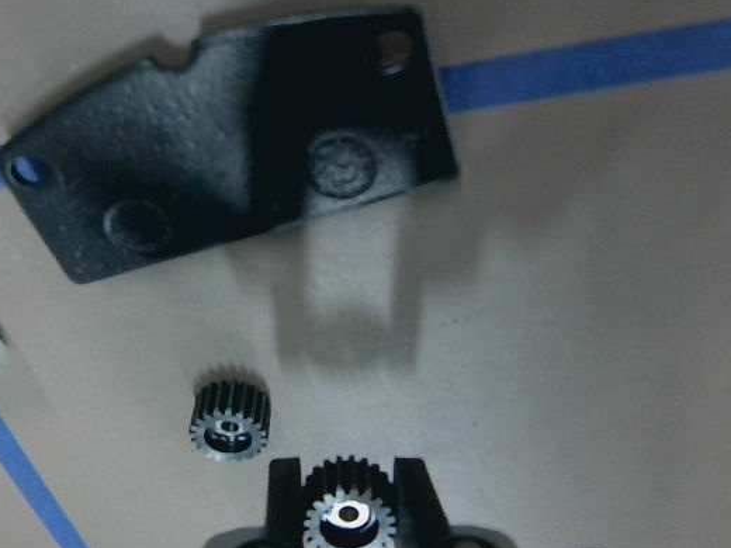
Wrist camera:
the flat black plate at (236, 142) how wide
Measure in mm. No need to be exact.
40 millimetres.

How far away from the viewer does the small black bearing gear at (345, 514) sit in mm? No need to be exact.
129 millimetres.

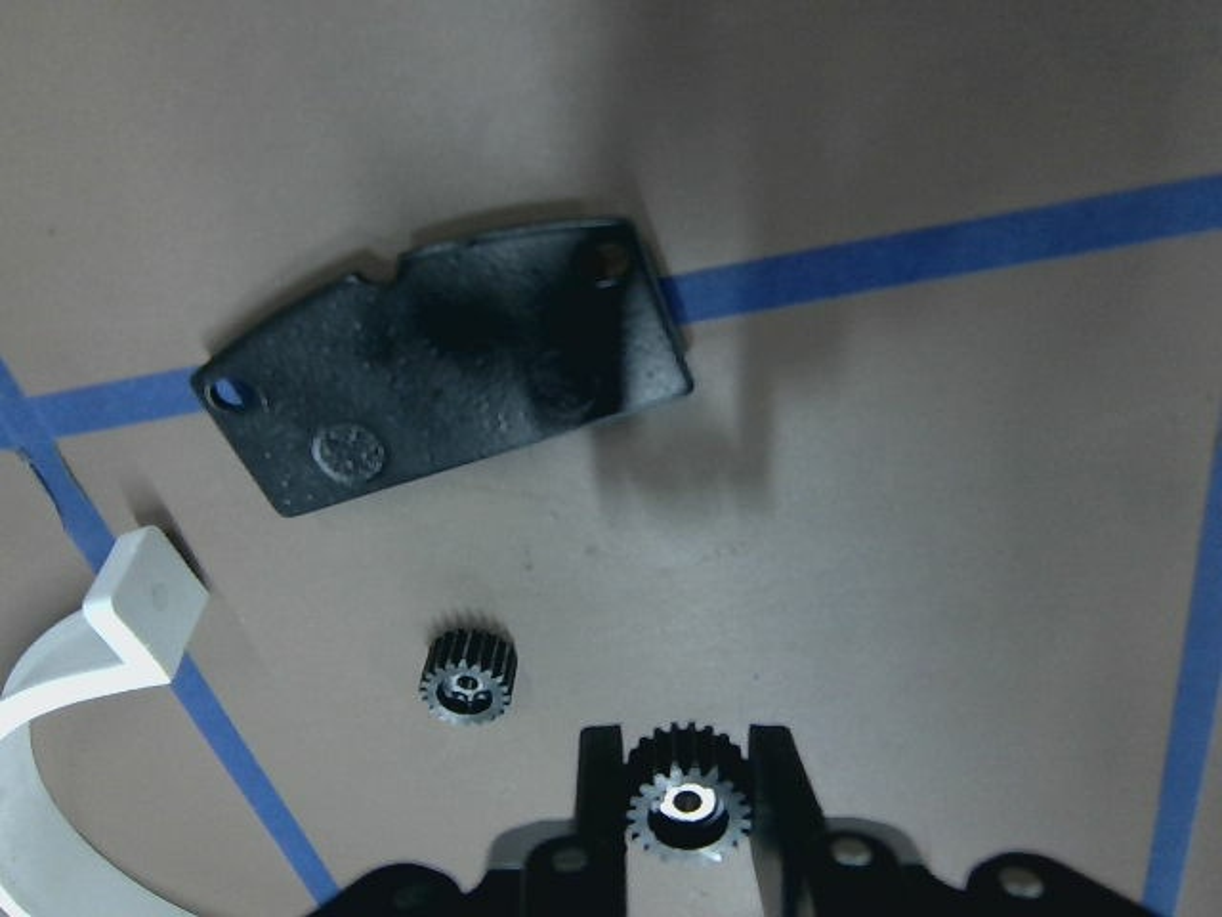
How far away from the viewer does the flat black plate at (451, 363) sit in mm? No need to be exact.
160 millimetres.

